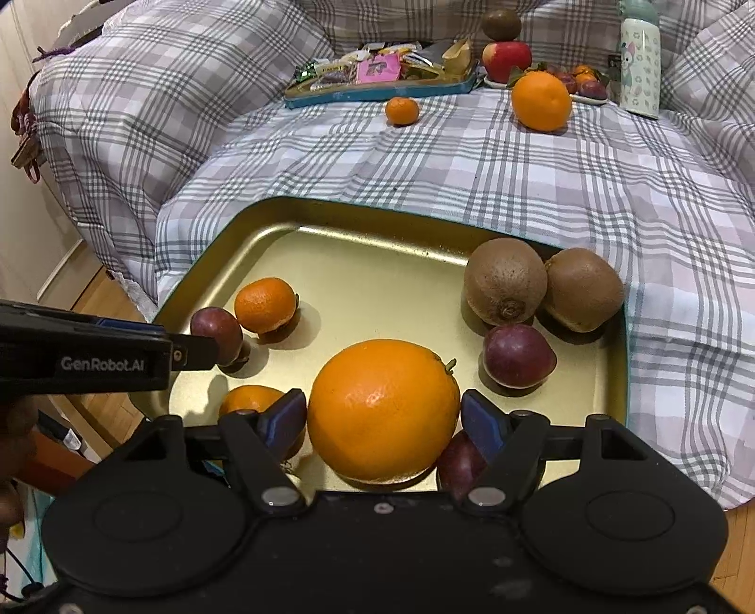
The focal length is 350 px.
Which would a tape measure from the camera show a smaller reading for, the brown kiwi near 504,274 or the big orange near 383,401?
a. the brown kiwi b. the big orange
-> b. the big orange
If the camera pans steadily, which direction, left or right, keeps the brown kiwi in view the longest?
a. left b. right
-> b. right
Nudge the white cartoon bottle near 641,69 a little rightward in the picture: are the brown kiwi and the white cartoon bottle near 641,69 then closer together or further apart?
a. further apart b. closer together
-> a. further apart
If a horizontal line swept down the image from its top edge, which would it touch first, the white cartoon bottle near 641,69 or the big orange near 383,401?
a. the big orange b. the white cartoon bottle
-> b. the white cartoon bottle
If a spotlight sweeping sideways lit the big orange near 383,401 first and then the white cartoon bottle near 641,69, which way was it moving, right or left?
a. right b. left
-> a. right
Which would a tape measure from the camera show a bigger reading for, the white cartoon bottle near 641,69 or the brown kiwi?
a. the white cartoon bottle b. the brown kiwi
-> a. the white cartoon bottle
